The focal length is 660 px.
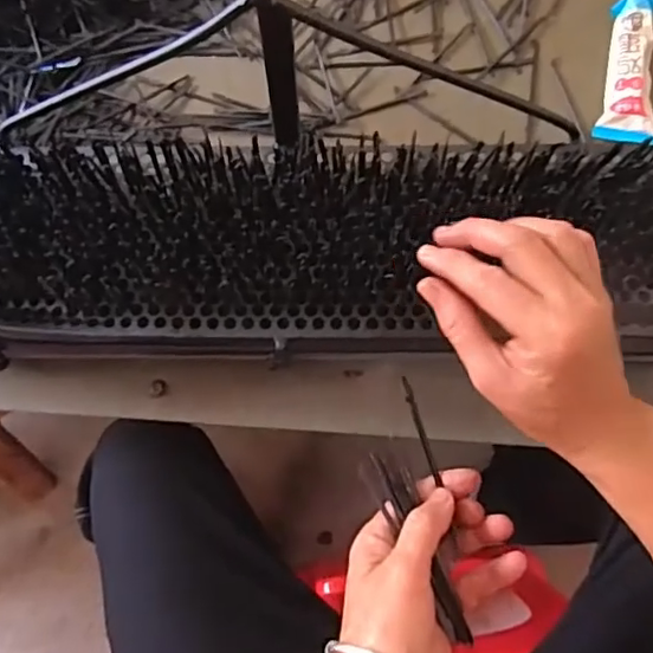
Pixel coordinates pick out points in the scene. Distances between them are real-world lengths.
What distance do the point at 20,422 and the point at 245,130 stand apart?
0.696m

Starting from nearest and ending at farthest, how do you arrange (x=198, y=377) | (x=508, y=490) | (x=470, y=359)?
(x=470, y=359) < (x=198, y=377) < (x=508, y=490)

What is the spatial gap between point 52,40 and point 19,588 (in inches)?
31.78

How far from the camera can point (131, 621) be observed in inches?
20.56

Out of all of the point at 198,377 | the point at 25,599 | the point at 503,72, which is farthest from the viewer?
the point at 25,599

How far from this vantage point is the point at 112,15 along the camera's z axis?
0.581 meters

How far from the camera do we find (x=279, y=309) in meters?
0.447

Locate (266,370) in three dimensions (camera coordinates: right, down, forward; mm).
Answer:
(-45, 31, 505)

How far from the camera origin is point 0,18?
55.9 cm

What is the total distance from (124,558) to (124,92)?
392mm

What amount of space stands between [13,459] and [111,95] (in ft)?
1.801

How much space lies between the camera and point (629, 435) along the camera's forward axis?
1.068 ft

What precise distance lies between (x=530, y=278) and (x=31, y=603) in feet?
3.185

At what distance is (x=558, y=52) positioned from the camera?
1.881ft

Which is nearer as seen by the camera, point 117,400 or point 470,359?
point 470,359

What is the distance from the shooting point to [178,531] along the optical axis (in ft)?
1.720

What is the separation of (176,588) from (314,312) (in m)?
0.230

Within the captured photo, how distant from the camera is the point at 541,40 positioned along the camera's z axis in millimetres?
578

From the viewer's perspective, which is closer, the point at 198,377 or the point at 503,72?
the point at 198,377

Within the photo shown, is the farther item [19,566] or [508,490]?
[19,566]

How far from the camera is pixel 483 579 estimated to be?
1.310 ft

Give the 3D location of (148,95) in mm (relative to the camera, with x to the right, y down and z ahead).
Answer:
(-161, -209, 570)

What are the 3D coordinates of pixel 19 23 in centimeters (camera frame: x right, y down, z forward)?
(-28.1, -27.7, 56.7)
